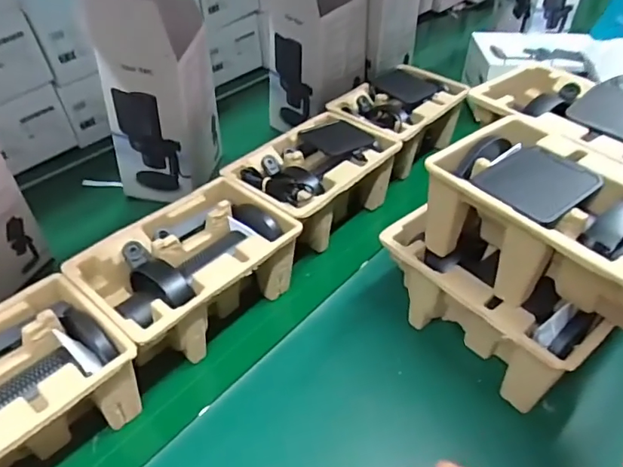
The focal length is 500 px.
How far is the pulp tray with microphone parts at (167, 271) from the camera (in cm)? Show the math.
Edges: (136, 357), (301, 222)
Real span ≈ 24.7 cm
Span in the image = √((301 - 136)² + (357 - 222)²) = 213 px
Distance = focal length · real span / span in the image = 500 · 24.7 / 213 = 58.0 cm
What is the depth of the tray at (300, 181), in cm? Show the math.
Edges: (221, 173), (400, 143)
Real span ≈ 26.0 cm
Span in the image = √((400 - 221)² + (173 - 143)²) = 181 px
Distance = focal length · real span / span in the image = 500 · 26.0 / 181 = 71.8 cm
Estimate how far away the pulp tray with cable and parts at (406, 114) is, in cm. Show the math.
Edges: (394, 162), (468, 87)
Real span ≈ 17.8 cm
Span in the image = √((468 - 394)² + (162 - 87)²) = 105 px
Distance = focal length · real span / span in the image = 500 · 17.8 / 105 = 84.8 cm
